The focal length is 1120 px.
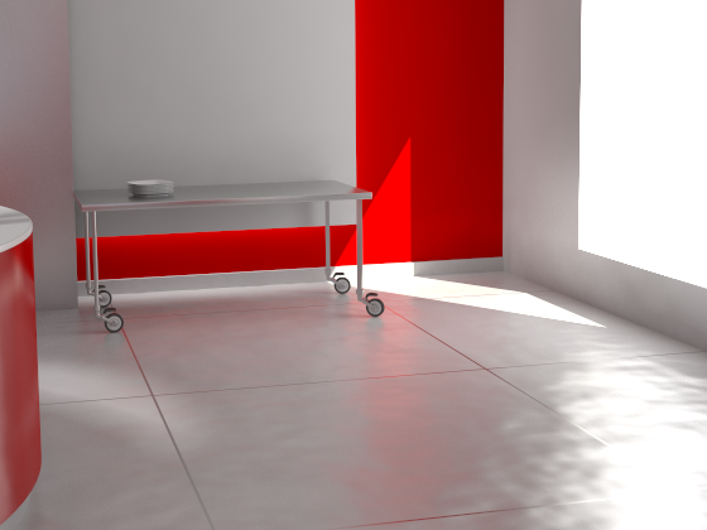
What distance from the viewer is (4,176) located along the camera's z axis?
6107 millimetres

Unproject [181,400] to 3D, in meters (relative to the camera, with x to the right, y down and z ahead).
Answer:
(-0.71, 0.56, 4.63)

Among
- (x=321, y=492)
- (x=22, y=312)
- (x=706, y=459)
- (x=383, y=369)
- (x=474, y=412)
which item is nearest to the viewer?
(x=22, y=312)

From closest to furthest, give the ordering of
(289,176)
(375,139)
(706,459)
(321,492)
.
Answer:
(321,492), (706,459), (289,176), (375,139)

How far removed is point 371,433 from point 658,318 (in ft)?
7.13

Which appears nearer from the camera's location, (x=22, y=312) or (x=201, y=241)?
(x=22, y=312)

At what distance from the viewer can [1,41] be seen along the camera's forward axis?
5980mm

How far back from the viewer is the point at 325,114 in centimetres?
668

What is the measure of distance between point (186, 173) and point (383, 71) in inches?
57.9

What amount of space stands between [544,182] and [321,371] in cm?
242

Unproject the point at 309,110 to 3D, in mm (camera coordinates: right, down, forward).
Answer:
(-260, -924, 6650)

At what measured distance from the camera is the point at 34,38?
6.03 m

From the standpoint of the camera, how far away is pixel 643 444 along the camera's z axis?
13.6 feet

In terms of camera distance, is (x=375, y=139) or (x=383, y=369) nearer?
(x=383, y=369)

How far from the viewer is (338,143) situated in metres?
6.74

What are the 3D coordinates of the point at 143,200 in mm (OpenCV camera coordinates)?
(-1099, -338, 5785)

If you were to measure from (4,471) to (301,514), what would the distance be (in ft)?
2.99

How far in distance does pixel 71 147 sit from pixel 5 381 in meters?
3.27

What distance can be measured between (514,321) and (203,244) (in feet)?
6.56

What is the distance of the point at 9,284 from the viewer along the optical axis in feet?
10.3

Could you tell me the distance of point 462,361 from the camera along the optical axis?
207 inches

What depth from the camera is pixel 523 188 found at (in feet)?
23.5

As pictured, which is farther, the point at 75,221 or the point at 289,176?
the point at 289,176
